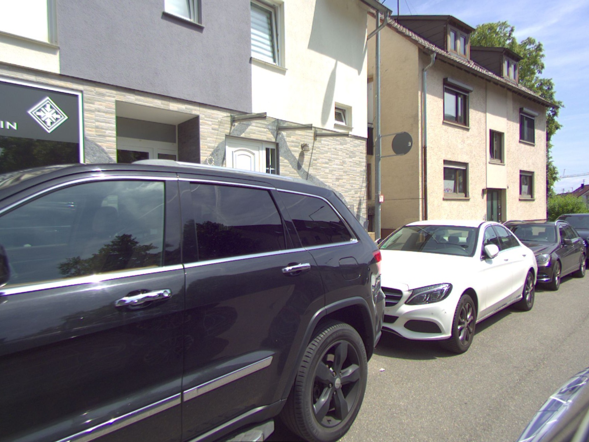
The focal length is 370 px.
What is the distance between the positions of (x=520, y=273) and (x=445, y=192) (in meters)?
8.45

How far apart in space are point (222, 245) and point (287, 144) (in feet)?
17.8

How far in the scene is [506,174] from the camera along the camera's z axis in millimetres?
17201

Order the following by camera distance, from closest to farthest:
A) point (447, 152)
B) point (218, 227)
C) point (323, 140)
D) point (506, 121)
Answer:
point (218, 227)
point (323, 140)
point (447, 152)
point (506, 121)

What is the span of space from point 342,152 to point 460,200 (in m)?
7.14

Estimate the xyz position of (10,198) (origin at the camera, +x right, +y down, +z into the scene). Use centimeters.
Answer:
(-107, -8, 131)

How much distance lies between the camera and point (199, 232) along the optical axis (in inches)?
71.8

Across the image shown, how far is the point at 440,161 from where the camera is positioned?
44.7 ft

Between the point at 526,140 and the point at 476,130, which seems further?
the point at 526,140

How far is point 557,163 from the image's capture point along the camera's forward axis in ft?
99.6

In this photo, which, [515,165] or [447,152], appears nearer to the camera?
[447,152]

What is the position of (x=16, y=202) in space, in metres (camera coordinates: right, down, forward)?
(-1.07, -0.07, 1.33)

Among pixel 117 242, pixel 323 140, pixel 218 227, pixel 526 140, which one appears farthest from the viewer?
pixel 526 140

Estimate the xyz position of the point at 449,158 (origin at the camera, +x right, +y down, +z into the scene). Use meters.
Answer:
(5.74, -2.23, 14.05)

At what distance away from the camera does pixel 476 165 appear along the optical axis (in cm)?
1538

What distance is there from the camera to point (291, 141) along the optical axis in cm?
827

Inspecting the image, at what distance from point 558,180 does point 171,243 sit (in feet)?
115

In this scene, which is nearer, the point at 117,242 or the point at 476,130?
the point at 117,242

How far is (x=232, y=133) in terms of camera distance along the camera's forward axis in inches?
278

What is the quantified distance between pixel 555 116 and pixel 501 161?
16482 millimetres

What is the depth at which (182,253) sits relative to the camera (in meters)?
3.32

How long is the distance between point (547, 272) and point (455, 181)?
23.6 feet

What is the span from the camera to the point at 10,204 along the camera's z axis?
4.30 ft
